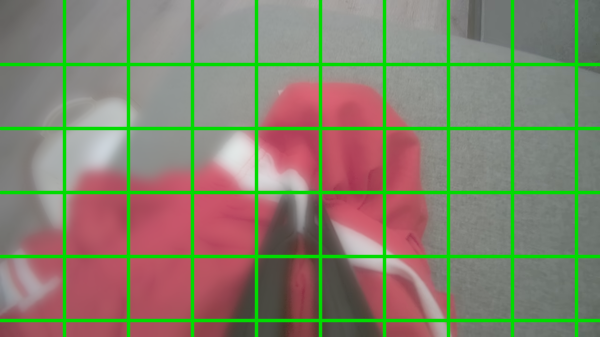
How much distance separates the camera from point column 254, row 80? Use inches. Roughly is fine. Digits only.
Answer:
7
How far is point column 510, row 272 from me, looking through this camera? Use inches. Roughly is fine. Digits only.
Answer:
5
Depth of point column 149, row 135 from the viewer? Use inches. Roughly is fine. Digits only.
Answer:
7
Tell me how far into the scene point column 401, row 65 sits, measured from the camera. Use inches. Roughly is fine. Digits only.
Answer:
7
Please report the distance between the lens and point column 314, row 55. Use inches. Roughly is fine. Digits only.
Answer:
7
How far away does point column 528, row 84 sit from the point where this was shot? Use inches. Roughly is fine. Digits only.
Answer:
7
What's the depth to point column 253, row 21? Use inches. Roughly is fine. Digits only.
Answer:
8
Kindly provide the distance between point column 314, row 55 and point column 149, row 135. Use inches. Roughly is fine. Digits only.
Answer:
6
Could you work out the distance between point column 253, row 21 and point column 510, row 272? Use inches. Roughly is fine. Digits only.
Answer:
11
